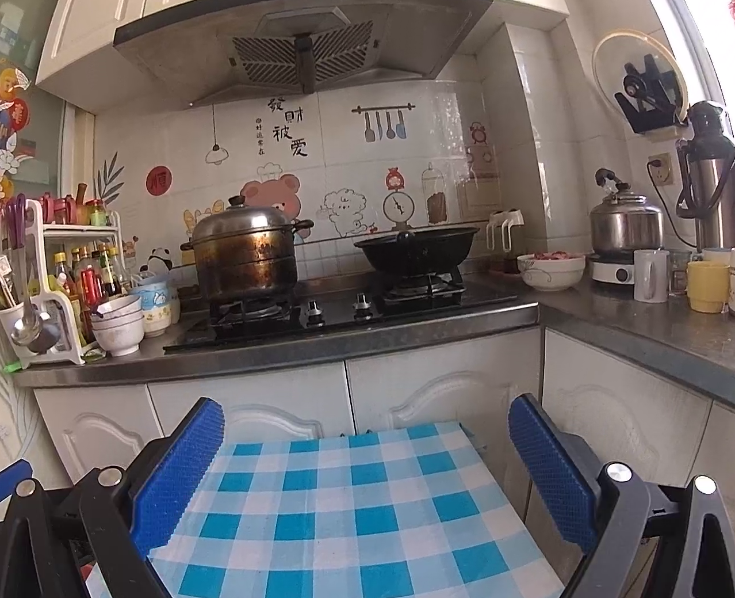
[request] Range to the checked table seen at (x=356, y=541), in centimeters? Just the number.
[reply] 38.2
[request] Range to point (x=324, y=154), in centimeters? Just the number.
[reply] 107.6
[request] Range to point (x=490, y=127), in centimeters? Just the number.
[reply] 110.1
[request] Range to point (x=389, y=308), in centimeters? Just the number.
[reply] 73.6
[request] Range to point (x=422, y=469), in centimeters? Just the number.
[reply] 52.8
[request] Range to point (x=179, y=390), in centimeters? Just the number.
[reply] 61.5
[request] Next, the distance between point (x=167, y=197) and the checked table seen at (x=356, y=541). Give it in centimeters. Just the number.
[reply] 114.6
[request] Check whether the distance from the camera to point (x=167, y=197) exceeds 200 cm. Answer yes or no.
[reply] no
